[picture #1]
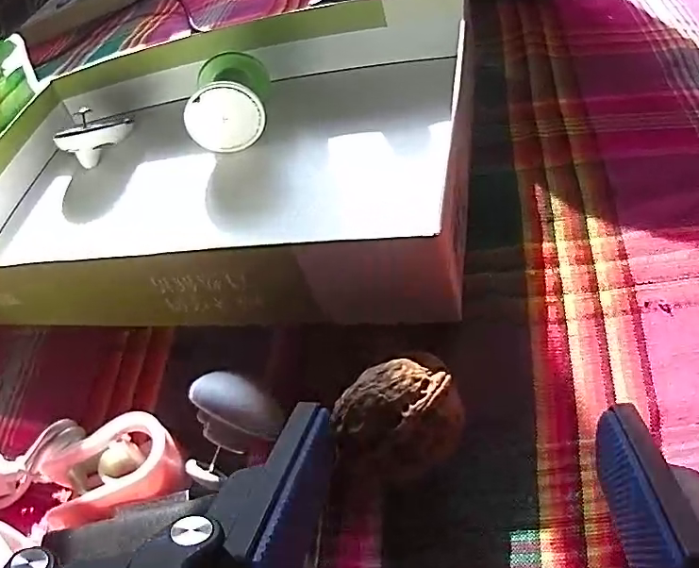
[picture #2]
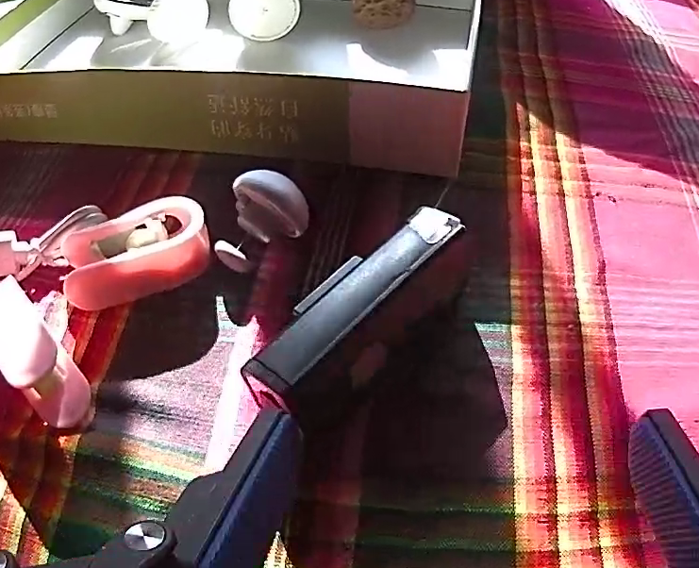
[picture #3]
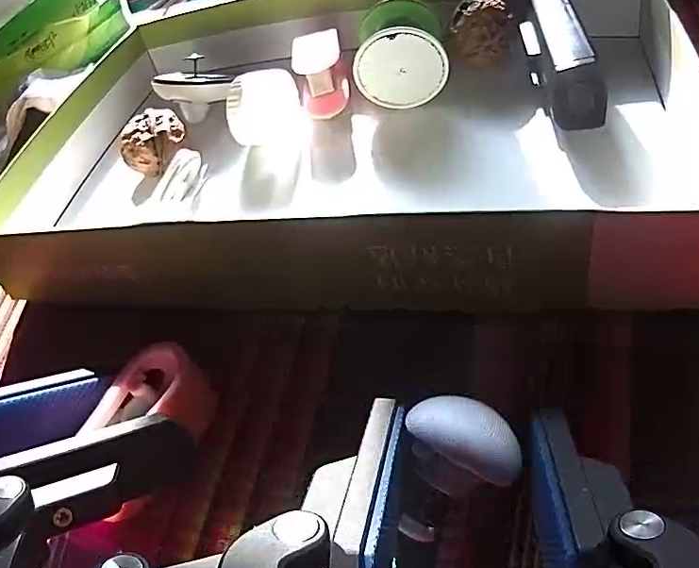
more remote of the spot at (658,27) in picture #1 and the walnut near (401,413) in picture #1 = The spot at (658,27) in picture #1.
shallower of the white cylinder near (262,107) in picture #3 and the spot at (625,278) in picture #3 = The spot at (625,278) in picture #3.
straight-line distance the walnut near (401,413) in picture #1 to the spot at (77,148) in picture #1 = 21.9 cm.
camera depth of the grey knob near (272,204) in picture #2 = 16.4 cm.
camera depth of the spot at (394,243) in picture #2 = 14.7 cm.
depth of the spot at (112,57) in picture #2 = 26.5 cm.
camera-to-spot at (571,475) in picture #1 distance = 12.2 cm.
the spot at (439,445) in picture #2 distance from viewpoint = 13.7 cm.
